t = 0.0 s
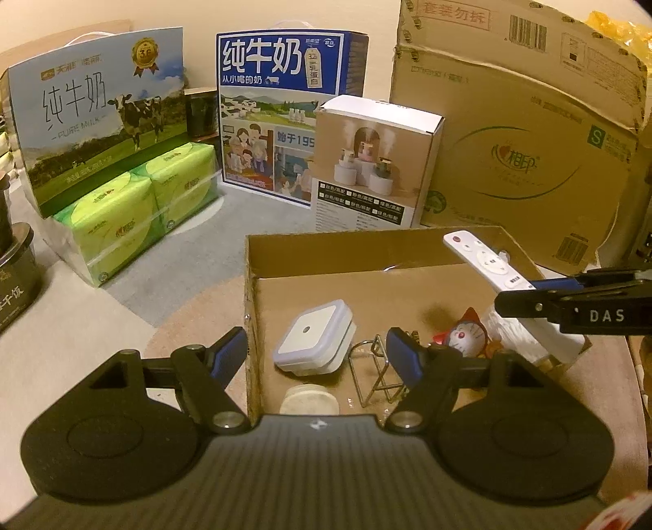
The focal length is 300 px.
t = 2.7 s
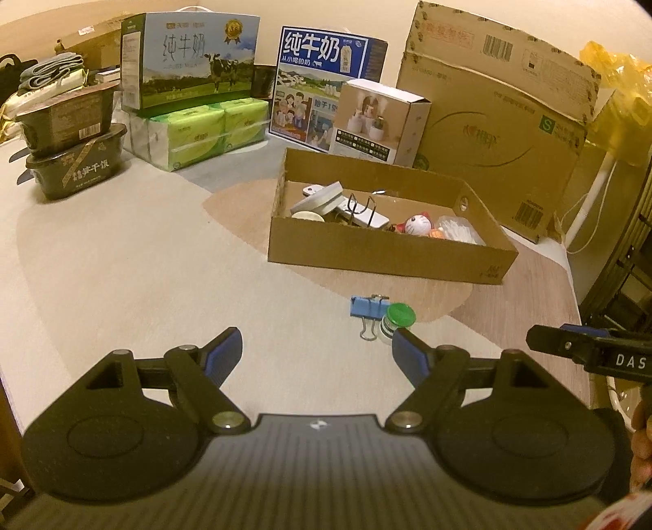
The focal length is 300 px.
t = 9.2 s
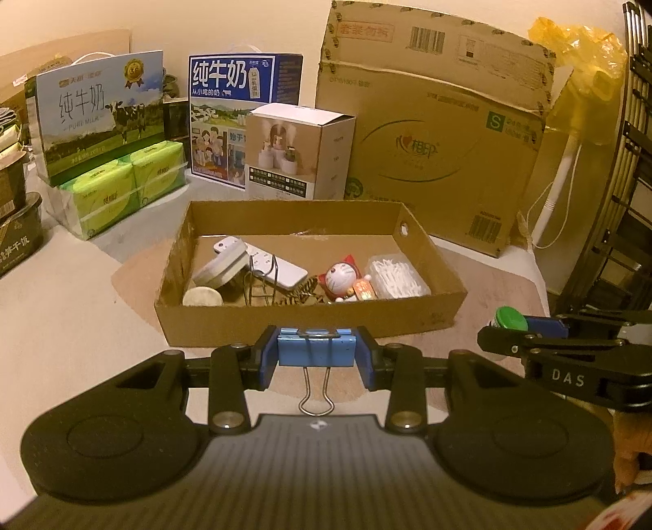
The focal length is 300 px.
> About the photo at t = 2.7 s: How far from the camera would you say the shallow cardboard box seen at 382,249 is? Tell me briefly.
It's about 34.8 cm away.
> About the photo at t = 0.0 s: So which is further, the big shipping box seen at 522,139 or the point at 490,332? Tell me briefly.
The big shipping box seen at 522,139 is the more distant one.
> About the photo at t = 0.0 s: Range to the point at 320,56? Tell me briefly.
It's roughly 34.2 cm from the lens.
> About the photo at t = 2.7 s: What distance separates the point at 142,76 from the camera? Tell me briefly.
I'd estimate 38.9 cm.
